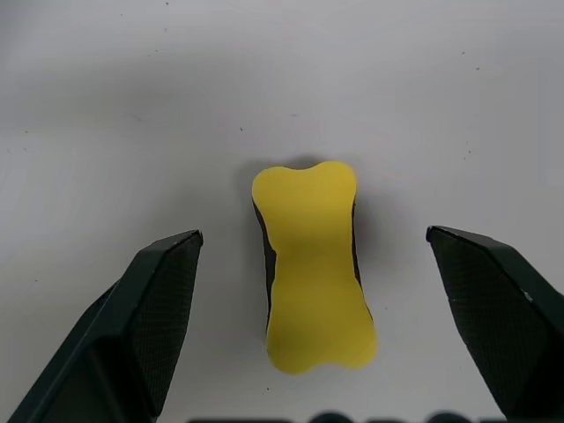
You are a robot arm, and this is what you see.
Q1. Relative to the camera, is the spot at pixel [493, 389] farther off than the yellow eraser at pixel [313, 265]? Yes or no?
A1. no

